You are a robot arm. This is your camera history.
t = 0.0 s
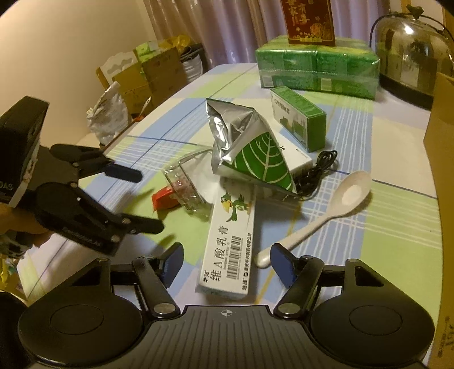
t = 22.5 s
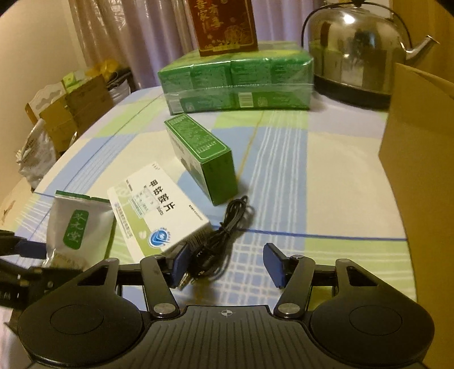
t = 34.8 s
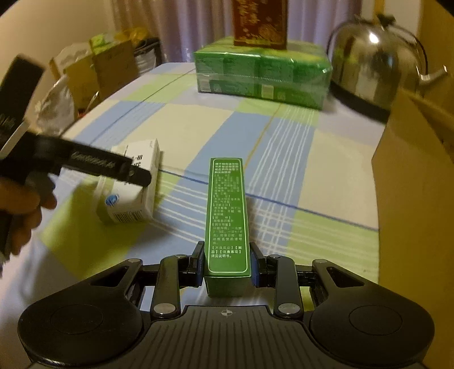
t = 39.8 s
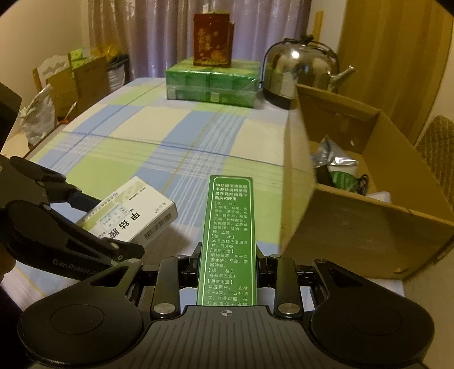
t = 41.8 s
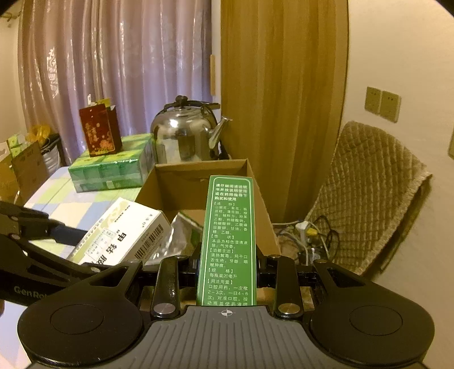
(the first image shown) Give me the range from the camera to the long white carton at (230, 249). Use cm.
16.3 cm.
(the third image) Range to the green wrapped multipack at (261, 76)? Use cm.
34.1 cm.
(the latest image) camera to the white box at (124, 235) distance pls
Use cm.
16.7 cm.
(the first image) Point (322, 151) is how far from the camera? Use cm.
26.3 cm.
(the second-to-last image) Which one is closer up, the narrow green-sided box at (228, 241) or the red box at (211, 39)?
The narrow green-sided box.
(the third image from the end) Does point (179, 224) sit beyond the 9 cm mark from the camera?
Yes.
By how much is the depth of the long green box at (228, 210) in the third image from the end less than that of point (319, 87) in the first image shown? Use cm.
23.3 cm.
